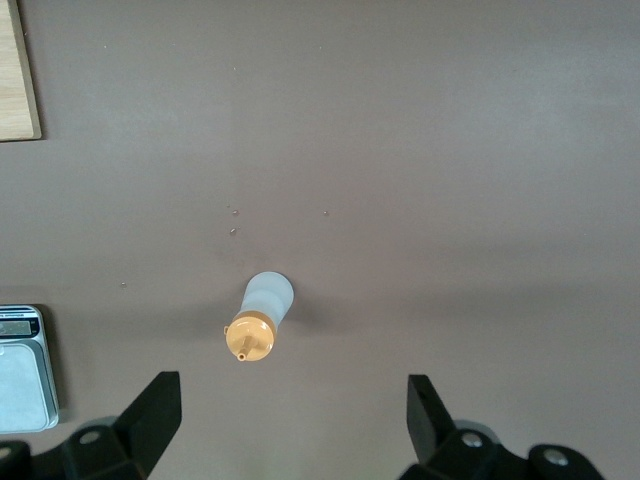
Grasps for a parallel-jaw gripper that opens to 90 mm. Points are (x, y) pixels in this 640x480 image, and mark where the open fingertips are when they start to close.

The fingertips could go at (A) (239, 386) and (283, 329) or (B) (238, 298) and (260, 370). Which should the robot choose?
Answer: B

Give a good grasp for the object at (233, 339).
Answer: [[239, 302], [266, 366]]

